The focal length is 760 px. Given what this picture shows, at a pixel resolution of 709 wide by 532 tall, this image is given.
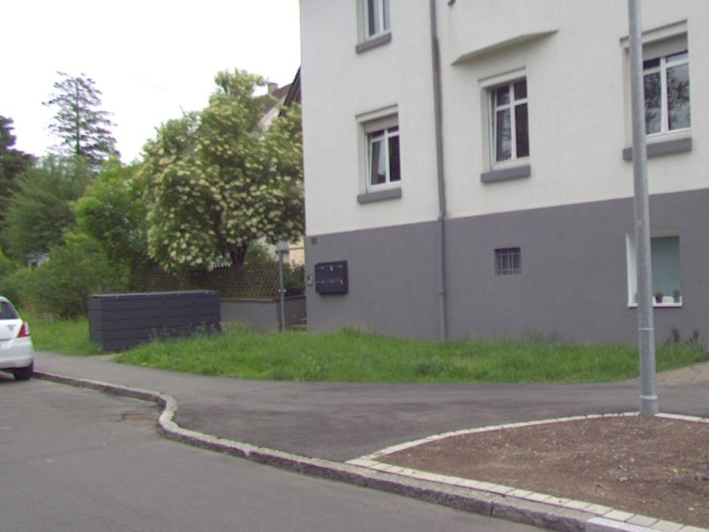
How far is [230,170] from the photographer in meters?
21.7

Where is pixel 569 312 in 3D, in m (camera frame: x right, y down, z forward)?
(3.74, 0.79, 12.81)

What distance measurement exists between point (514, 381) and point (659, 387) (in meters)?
1.92

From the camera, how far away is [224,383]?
11247mm

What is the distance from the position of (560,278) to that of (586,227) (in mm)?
1026

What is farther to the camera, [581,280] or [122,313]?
[122,313]

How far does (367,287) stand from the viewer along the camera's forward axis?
17.3 meters

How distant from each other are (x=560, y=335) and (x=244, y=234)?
11014mm

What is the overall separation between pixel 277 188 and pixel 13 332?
29.7ft

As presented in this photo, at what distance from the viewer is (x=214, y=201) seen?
21722mm

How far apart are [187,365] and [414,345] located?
12.7 ft

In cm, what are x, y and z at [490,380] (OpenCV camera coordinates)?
(175, 145, 963)

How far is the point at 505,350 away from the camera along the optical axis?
1119 cm

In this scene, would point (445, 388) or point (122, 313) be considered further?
point (122, 313)

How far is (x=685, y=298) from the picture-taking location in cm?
1111

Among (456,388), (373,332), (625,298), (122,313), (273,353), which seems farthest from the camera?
(122,313)

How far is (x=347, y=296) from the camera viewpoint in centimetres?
1790

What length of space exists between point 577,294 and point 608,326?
784 mm

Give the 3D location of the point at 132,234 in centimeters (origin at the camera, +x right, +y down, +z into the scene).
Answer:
(-734, -101, 2712)

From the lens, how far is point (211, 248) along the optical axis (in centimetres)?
2184

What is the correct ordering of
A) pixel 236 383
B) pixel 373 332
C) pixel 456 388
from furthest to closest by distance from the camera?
1. pixel 373 332
2. pixel 236 383
3. pixel 456 388

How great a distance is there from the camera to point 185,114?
867 inches
